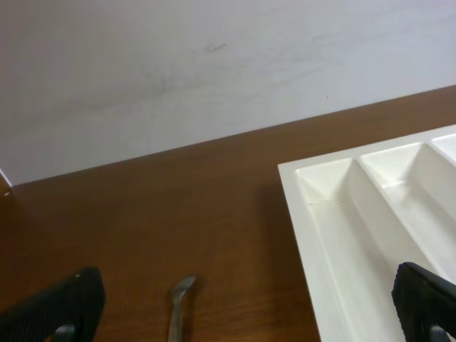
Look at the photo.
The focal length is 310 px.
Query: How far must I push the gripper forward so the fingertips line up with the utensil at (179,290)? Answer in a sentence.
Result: Along the gripper's pointing direction, the utensil at (179,290) lies ahead of the fingertips by 157 mm.
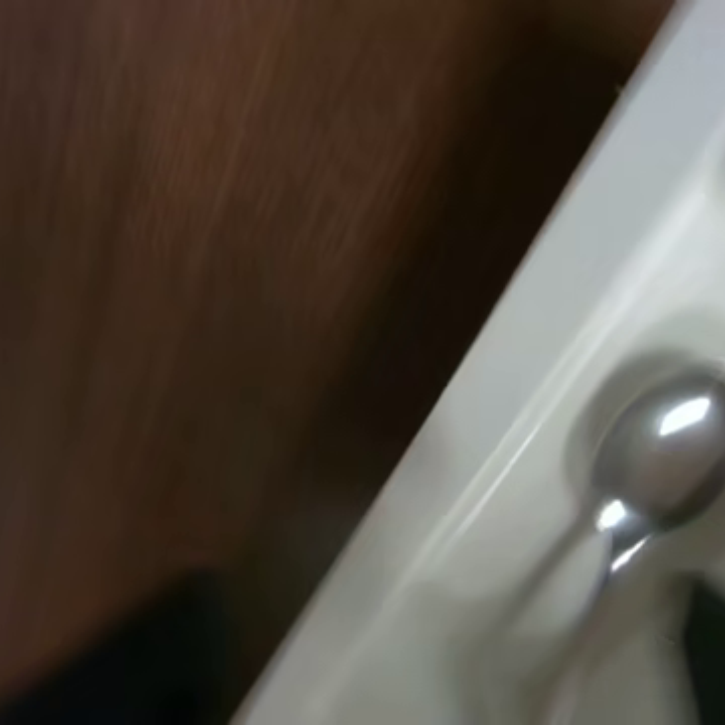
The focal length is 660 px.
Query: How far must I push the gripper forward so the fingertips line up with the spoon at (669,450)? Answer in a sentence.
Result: Along the gripper's pointing direction, the spoon at (669,450) lies ahead of the fingertips by 100 mm.
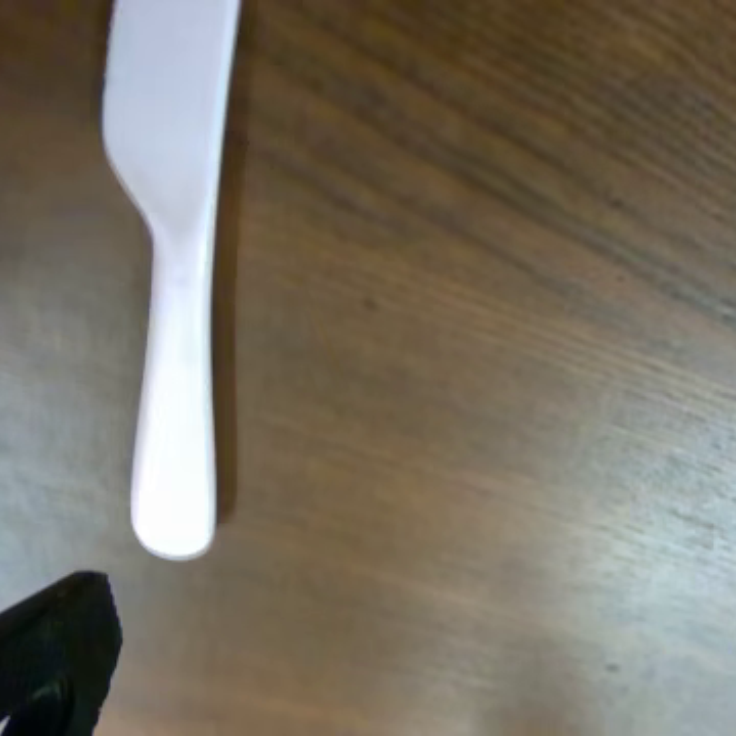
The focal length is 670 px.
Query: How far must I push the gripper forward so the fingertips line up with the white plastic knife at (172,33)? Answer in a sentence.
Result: Along the gripper's pointing direction, the white plastic knife at (172,33) lies ahead of the fingertips by 58 mm.
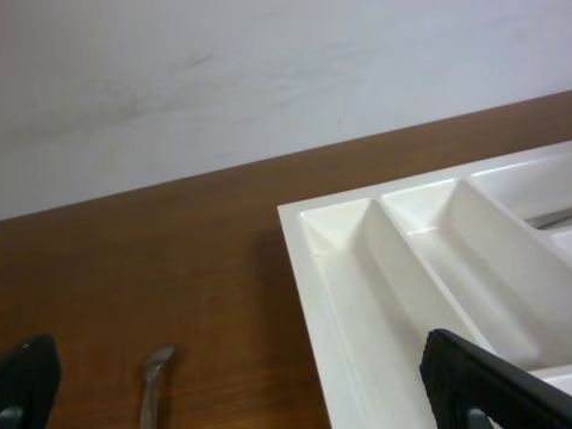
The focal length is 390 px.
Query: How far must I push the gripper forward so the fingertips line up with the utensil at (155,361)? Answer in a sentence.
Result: Along the gripper's pointing direction, the utensil at (155,361) lies ahead of the fingertips by 159 mm.
